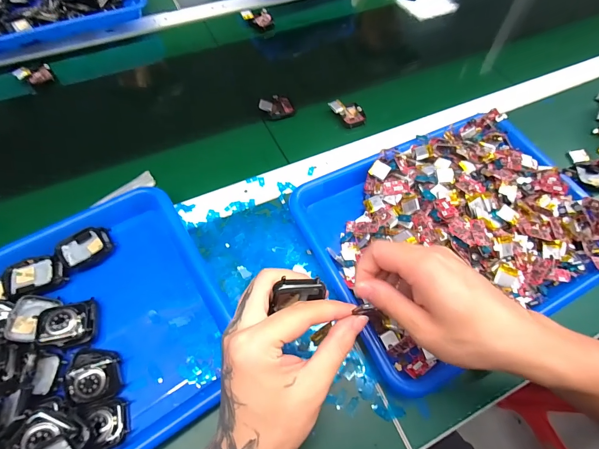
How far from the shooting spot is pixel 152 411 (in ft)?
0.97

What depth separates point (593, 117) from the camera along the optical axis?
468 mm

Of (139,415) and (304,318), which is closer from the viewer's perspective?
(304,318)

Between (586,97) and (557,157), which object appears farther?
(586,97)

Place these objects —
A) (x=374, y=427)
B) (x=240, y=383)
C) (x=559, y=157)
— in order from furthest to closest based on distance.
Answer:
1. (x=559, y=157)
2. (x=374, y=427)
3. (x=240, y=383)

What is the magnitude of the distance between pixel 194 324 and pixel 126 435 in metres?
0.10

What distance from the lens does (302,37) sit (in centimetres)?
71.1

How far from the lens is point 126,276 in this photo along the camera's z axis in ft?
1.17

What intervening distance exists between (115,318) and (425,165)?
38.4cm

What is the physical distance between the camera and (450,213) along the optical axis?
32.4 cm

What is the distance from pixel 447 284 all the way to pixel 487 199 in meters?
0.19

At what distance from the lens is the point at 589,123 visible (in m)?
0.47

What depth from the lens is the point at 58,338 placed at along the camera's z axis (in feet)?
1.01

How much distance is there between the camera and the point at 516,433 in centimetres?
86.7

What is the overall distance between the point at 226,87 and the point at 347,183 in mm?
813

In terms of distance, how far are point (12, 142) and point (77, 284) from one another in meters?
2.01

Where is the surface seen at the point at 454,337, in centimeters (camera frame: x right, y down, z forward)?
(10.2, 7.4, 20.7)

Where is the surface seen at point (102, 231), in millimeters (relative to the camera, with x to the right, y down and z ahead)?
(-220, 8, 365)

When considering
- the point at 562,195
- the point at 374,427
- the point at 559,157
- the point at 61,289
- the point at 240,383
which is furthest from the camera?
the point at 559,157

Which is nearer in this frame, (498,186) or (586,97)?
(498,186)

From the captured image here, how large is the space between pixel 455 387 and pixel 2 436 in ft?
1.27

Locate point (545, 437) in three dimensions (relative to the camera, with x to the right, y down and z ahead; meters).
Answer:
(0.599, 0.518, 0.765)

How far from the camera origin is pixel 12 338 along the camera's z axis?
0.998 ft
